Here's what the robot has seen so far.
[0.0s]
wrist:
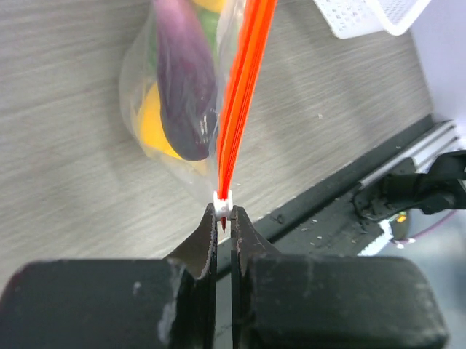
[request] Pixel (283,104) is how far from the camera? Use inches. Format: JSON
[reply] {"result_in": 17.3}
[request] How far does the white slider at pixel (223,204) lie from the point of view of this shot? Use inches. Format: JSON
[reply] {"result_in": 5.5}
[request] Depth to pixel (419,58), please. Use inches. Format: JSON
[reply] {"result_in": 25.0}
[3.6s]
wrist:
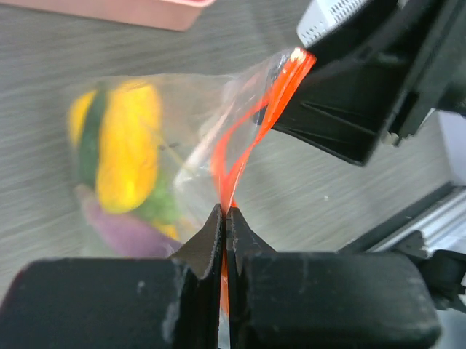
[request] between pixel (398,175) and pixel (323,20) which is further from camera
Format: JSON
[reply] {"result": "pixel (398,175)"}
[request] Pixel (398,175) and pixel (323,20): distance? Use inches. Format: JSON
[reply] {"result_in": 13.5}
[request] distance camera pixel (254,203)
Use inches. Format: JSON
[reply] {"result_in": 17.3}
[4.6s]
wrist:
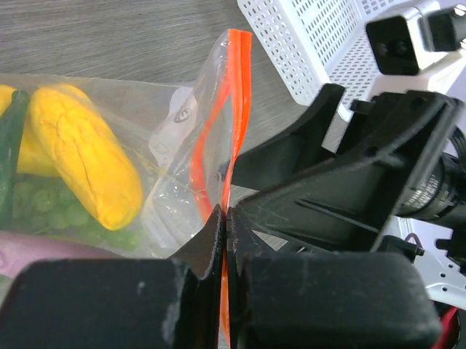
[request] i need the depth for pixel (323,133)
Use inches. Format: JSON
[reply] {"result_in": 9.1}
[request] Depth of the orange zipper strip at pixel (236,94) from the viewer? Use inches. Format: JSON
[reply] {"result_in": 6.2}
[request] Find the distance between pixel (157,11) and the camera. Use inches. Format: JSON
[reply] {"result_in": 13.3}
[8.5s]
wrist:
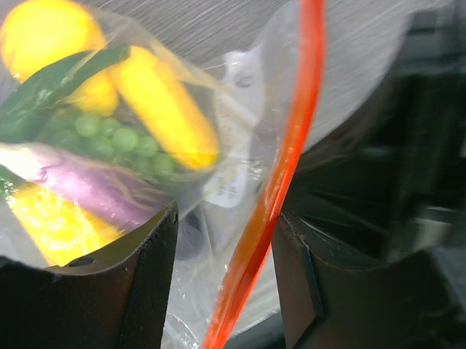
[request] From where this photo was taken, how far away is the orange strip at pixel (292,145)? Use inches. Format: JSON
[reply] {"result_in": 5.4}
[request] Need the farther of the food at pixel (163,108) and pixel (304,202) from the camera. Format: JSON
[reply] {"result": "food at pixel (163,108)"}
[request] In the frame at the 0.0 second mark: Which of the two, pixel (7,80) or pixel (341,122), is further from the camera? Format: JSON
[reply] {"result": "pixel (341,122)"}
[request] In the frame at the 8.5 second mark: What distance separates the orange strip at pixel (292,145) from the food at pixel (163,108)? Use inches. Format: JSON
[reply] {"result_in": 5.0}
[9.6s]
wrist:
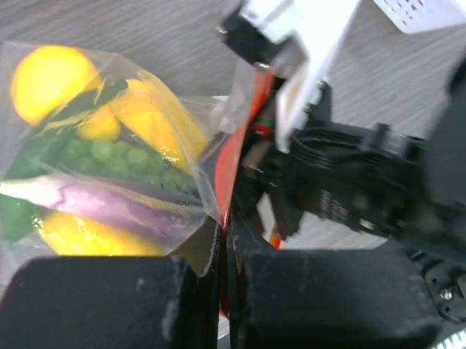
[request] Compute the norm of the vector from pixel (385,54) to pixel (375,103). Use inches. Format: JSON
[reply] {"result_in": 2.3}
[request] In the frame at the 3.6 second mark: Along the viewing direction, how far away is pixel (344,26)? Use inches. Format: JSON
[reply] {"result_in": 8.0}
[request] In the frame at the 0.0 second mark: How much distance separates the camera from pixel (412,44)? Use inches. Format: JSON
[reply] {"result_in": 24.6}
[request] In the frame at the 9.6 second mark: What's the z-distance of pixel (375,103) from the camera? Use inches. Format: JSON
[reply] {"result_in": 12.9}
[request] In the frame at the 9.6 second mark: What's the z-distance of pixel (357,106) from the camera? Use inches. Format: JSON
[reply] {"result_in": 12.8}
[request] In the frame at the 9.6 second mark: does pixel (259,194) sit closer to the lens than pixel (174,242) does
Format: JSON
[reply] {"result": true}
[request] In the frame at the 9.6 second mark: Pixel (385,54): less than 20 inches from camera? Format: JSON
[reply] {"result": true}
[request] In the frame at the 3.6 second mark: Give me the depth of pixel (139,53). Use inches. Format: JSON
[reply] {"result_in": 14.8}
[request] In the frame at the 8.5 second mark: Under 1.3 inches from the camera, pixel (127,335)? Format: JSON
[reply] {"result": false}
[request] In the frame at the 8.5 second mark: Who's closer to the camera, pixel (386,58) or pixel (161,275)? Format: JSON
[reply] {"result": "pixel (161,275)"}
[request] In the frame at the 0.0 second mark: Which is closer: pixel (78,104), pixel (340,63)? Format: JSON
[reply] {"result": "pixel (78,104)"}
